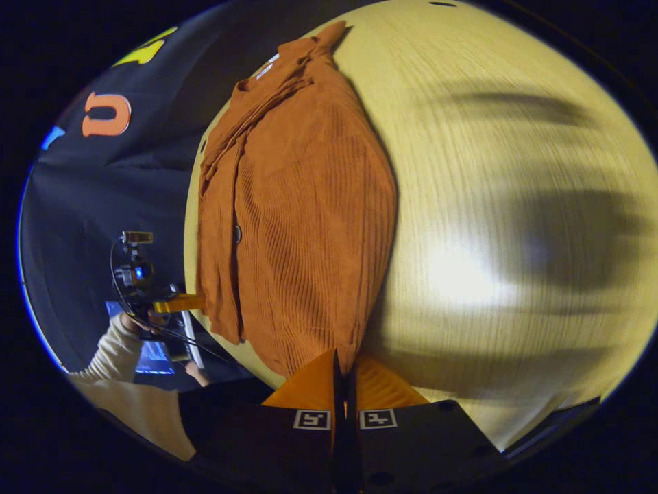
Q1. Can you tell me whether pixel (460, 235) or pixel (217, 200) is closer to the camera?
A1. Pixel (460, 235).

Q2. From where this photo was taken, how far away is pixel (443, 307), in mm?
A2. About 94 millimeters.

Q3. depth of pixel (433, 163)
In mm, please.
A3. About 100 millimeters.

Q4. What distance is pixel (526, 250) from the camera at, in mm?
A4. About 67 millimeters.

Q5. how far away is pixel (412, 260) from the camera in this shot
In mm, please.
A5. About 108 millimeters.

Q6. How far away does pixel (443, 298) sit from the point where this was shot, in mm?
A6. About 94 millimeters.

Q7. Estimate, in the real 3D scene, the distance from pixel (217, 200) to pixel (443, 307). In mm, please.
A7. About 361 millimeters.

